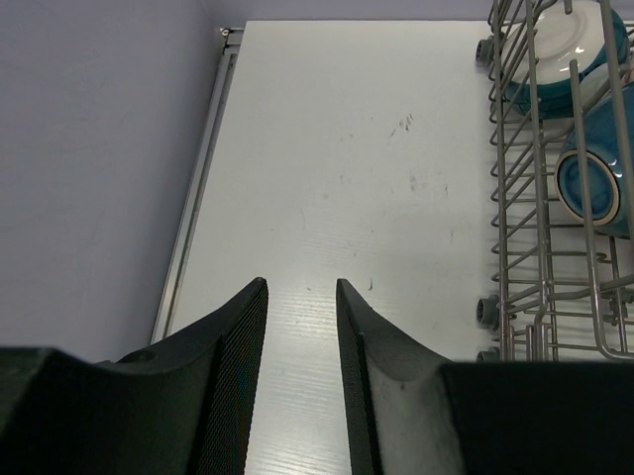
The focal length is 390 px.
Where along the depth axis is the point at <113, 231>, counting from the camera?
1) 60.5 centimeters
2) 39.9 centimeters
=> 2) 39.9 centimeters
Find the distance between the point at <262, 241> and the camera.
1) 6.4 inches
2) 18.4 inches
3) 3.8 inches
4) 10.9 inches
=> 2) 18.4 inches
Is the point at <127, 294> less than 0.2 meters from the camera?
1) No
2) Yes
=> 1) No
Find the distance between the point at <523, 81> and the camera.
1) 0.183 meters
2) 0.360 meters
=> 2) 0.360 meters
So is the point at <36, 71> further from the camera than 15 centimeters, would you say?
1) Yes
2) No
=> 1) Yes
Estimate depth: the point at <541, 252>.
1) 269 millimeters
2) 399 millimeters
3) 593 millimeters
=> 1) 269 millimeters
